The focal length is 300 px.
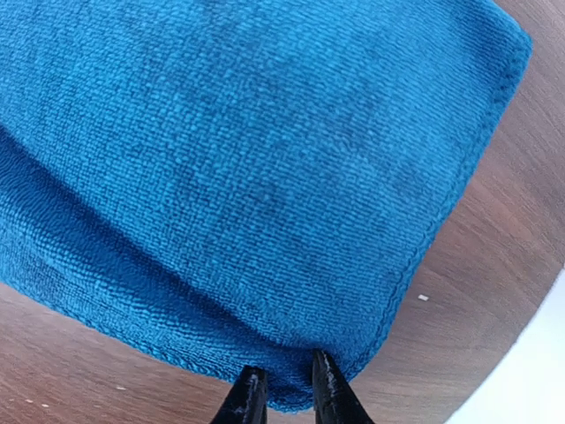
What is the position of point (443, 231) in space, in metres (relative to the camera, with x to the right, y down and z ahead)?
(0.049, 0.007, 0.085)

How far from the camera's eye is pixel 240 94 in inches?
2.70

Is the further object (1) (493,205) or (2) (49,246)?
(1) (493,205)

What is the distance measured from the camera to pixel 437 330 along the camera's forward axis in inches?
3.87

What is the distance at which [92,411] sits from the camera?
0.094 meters

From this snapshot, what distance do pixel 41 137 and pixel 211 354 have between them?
8.2 centimetres

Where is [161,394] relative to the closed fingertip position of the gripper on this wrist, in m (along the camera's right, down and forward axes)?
(-0.049, 0.016, 0.001)

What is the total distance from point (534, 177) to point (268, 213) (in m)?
0.098

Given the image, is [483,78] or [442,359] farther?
[442,359]

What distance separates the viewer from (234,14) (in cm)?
6.2

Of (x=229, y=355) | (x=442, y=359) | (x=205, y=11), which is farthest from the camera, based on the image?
(x=442, y=359)

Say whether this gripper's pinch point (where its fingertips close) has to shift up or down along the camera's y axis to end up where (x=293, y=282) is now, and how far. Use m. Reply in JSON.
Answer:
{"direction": "up", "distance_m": 0.034}

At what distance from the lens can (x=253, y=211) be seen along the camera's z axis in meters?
0.076

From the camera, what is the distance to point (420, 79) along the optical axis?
0.071 metres

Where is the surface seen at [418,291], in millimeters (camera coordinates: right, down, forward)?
(44, 27, 91)

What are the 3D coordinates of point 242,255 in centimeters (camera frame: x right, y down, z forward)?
(-1.2, 1.2, 7.9)

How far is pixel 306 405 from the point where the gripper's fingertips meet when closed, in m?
0.019

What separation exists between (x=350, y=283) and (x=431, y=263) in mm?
28

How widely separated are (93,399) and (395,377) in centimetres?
12.9

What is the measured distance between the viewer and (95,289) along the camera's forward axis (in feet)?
0.230

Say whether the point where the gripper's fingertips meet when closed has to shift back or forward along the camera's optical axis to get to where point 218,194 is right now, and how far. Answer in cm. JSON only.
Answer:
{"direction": "back", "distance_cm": 1.8}

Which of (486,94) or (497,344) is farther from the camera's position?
(497,344)

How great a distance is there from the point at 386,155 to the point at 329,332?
56 millimetres

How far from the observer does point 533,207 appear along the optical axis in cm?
8.8

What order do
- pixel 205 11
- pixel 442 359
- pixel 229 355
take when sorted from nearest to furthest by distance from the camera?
pixel 205 11 < pixel 229 355 < pixel 442 359

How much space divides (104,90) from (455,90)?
0.096 meters

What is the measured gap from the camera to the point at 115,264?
0.072 meters
